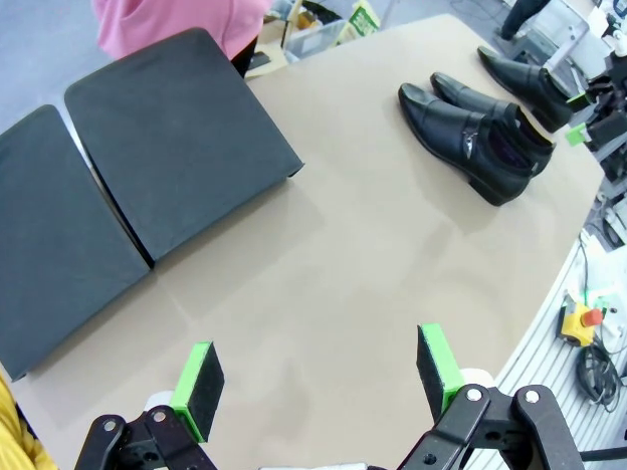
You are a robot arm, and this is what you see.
> Which lies at the greater depth: point (577, 335) or point (297, 152)?
Point (577, 335).
> Please tell me whether point (45, 322) or point (269, 167) is farther from the camera.
Point (269, 167).
> What's the camera's distance to point (6, 248)? Roughly is fine.
Approx. 29 centimeters.
> does point (126, 269) exceed 19 centimeters in distance from the camera
Yes.
> How far into the scene is point (323, 441), counting from the camera? Roughly is fine.
Approx. 38 centimeters.
